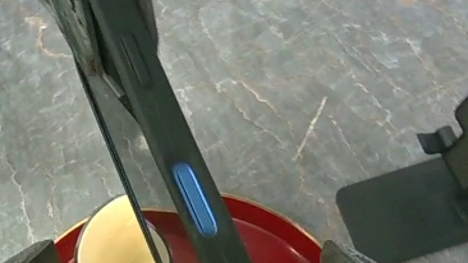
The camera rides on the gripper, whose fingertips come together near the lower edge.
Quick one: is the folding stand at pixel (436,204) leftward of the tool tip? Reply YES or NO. NO
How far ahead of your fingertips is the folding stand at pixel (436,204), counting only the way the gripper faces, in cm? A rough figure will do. 15 cm
